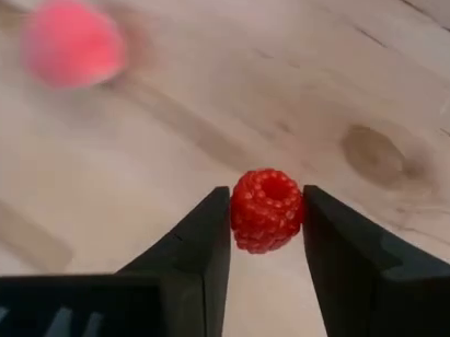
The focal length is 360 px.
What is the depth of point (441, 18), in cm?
11.1
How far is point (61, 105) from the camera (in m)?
0.152
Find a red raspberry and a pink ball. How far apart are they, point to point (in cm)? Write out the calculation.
Red raspberry: at (265, 209), depth: about 9.6 cm
Pink ball: at (72, 42), depth: about 11.7 cm
Gap across the image: about 8.0 cm
Depth gap = 11.7 - 9.6 = 2.1 cm
Distance = sqrt(gap across the image^2 + depth gap^2) = sqrt(8.0^2 + 2.1^2) = 8.3 cm
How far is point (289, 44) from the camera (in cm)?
12.3
